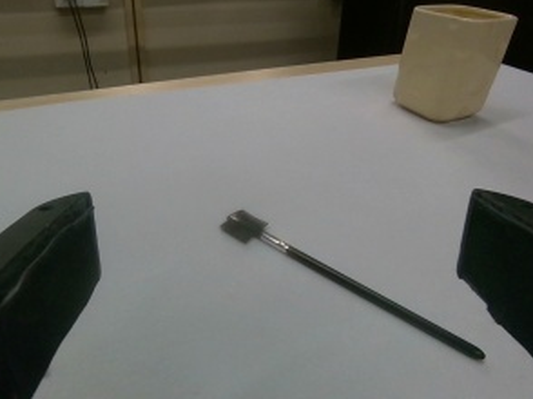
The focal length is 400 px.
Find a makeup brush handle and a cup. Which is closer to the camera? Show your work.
Makeup brush handle: at (312, 263), depth ≈ 24.3 cm
Cup: at (459, 35), depth ≈ 38.0 cm
Depths: 24.3 < 38.0
Closer: makeup brush handle
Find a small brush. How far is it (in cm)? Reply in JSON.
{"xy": [243, 225], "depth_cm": 27.3}
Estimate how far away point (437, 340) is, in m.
0.203
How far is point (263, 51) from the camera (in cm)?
176.6
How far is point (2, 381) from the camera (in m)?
0.061
